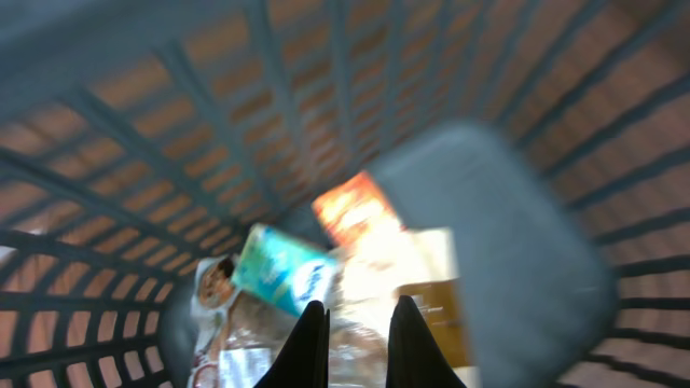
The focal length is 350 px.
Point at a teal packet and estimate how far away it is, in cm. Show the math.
Position in the image: (284, 273)
Edges: (241, 252), (327, 292)
Size in pixels = sqrt((327 - 241)**2 + (292 - 252)**2) = 95 px
Physical size ~ 7.5 cm
Distance from the camera = focal length * physical size / size in pixels = 350 * 7.5 / 95 = 27.6 cm
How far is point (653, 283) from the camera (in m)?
0.272
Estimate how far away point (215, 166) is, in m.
0.196
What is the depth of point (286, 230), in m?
0.315
